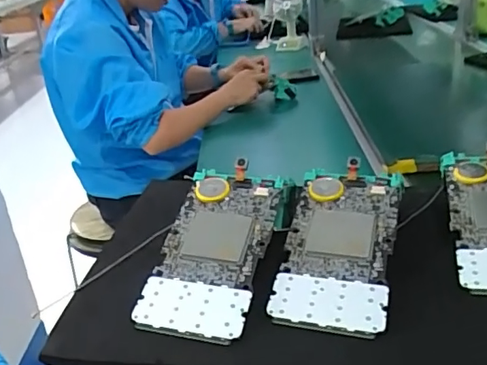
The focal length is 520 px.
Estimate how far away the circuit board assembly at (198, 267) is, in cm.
33.9
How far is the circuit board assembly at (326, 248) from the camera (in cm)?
33.7
